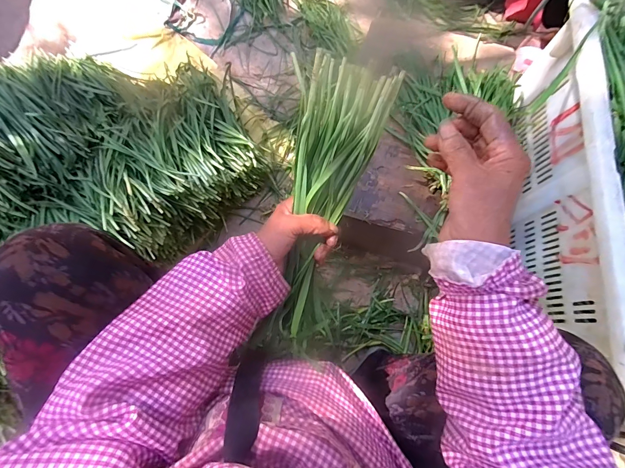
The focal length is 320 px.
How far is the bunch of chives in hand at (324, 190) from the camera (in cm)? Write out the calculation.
Endpoints: (333, 56), (290, 340)
Real size ≈ 31.6 cm
Size in pixels = √((333 − 290)² + (340 − 56)²) = 287 px
Distance from the camera = focal length × real size / size in pixels = 320 × 31.6 / 287 = 35.2 cm
